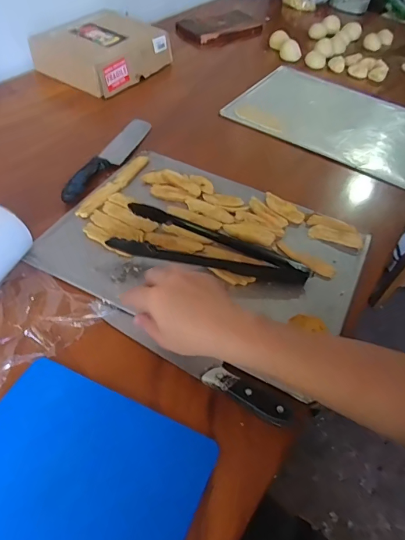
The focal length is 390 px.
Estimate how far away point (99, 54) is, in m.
0.902
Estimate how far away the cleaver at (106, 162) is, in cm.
73.2
